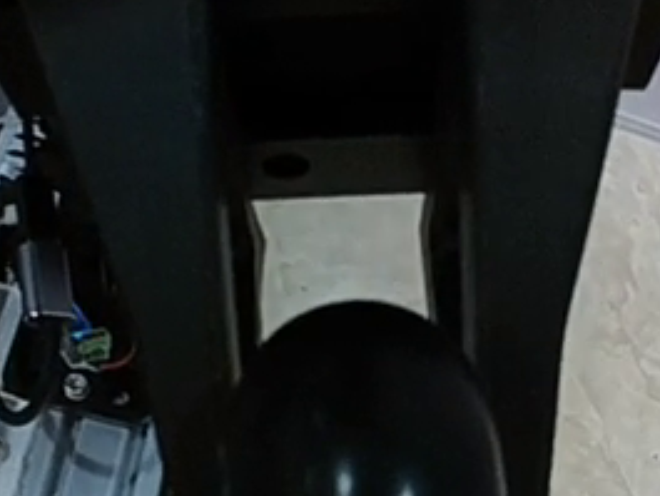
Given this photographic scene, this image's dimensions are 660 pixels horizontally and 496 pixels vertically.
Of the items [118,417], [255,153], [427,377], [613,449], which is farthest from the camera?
[613,449]

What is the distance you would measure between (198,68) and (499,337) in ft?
0.13

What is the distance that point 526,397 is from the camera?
0.266 ft

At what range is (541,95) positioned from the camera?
83 mm

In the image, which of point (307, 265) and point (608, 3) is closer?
point (608, 3)

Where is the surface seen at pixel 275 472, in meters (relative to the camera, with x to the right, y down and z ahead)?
(-0.004, 0.018, 0.065)

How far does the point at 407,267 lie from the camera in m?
0.43

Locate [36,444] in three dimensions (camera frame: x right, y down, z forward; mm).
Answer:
(-128, 84, 348)

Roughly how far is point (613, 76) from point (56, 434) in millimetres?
323

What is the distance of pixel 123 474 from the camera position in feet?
1.15

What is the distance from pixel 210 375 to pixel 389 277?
1.145 feet

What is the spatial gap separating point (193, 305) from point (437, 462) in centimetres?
3.0

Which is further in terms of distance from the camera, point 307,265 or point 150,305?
point 307,265

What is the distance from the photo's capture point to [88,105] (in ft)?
0.27

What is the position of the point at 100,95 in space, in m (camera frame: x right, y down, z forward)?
(-0.023, -0.015, 0.083)

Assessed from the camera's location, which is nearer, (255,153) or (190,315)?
(190,315)

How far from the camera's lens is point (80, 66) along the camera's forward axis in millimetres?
83

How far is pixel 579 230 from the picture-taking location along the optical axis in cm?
8.2

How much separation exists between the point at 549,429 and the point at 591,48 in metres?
0.04

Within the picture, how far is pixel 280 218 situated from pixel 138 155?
350mm

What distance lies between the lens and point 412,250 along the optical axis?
44.1 centimetres

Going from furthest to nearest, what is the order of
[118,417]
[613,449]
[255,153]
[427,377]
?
[613,449]
[118,417]
[255,153]
[427,377]

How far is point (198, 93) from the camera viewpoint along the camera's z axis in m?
0.08
